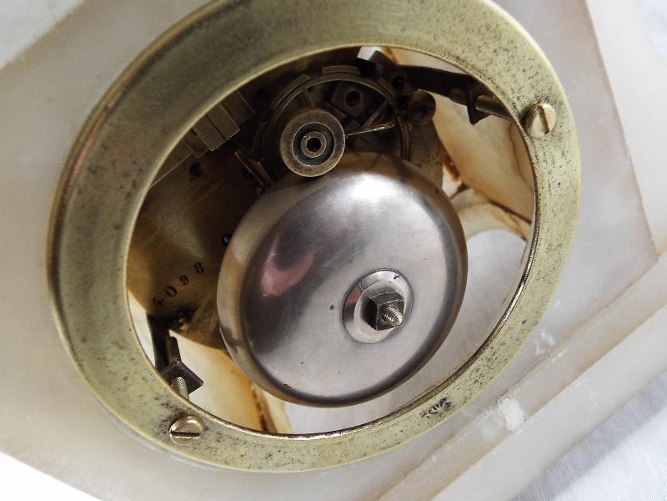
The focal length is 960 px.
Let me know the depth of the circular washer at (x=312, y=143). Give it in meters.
Close to 0.164 m.
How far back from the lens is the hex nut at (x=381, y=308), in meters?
Close to 0.170 m.
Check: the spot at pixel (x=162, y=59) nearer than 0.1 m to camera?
No.
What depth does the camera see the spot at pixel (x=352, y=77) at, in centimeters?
Roughly 18.3 cm from the viewpoint.
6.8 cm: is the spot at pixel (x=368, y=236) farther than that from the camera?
Yes.
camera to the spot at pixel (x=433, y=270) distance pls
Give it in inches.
Looks like 7.0 in.
